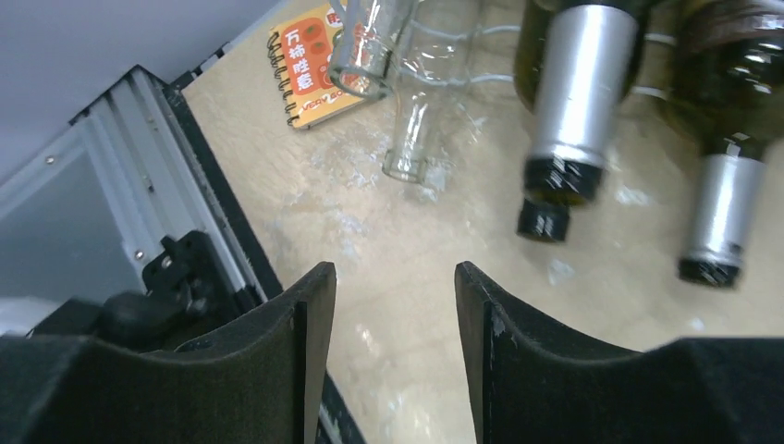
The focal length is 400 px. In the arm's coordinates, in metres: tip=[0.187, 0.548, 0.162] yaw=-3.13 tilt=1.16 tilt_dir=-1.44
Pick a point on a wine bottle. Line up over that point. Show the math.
Wine bottle: pixel (725, 106)
Spot straight below the gripper: (451, 298)
Offset right in the picture ≈ 0.157 m
Offset up in the picture ≈ 0.093 m
Picture right, in the arm's axes = (cos(yaw), sin(yaw)) = (cos(-3.13), sin(-3.13)) = (-1.000, -0.012)
Picture up, in the arm's axes = (-sin(yaw), cos(yaw)) = (0.012, -1.000)
Move = offset right × picture right + offset up × picture up = 0.157 × (-1.000, -0.012) + 0.093 × (0.012, -1.000) = (-0.156, -0.095) m
Target = tip + move = (0.187, 0.548) + (-0.156, -0.095) = (0.031, 0.453) m
Length of the move = √((-0.156)² + (-0.095)²) = 0.183 m
Lined up before moving (within 0.02 m)? 0.183 ≥ 0.02, so no
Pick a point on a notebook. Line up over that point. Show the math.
Notebook: pixel (317, 101)
Spot straight below the gripper: (451, 298)
Offset right in the picture ≈ -0.105 m
Offset up in the picture ≈ 0.163 m
Picture right, in the arm's axes = (cos(yaw), sin(yaw)) = (cos(-3.13), sin(-3.13)) = (-1.000, -0.012)
Picture up, in the arm's axes = (-sin(yaw), cos(yaw)) = (0.012, -1.000)
Move = offset right × picture right + offset up × picture up = -0.105 × (-1.000, -0.012) + 0.163 × (0.012, -1.000) = (0.107, -0.162) m
Target = tip + move = (0.187, 0.548) + (0.107, -0.162) = (0.294, 0.386) m
Length of the move = √(0.107² + (-0.162)²) = 0.194 m
Lined up before moving (within 0.02 m)? 0.194 ≥ 0.02, so no
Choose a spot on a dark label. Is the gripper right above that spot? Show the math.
Dark label: pixel (730, 20)
Spot straight below the gripper: (451, 298)
Offset right in the picture ≈ 0.159 m
Offset up in the picture ≈ 0.132 m
Picture right, in the arm's axes = (cos(yaw), sin(yaw)) = (cos(-3.13), sin(-3.13)) = (-1.000, -0.012)
Picture up, in the arm's axes = (-sin(yaw), cos(yaw)) = (0.012, -1.000)
Move = offset right × picture right + offset up × picture up = 0.159 × (-1.000, -0.012) + 0.132 × (0.012, -1.000) = (-0.157, -0.134) m
Target = tip + move = (0.187, 0.548) + (-0.157, -0.134) = (0.030, 0.414) m
Length of the move = √((-0.157)² + (-0.134)²) = 0.206 m
Lined up (within 0.02 m)? 0.206 ≥ 0.02, so no
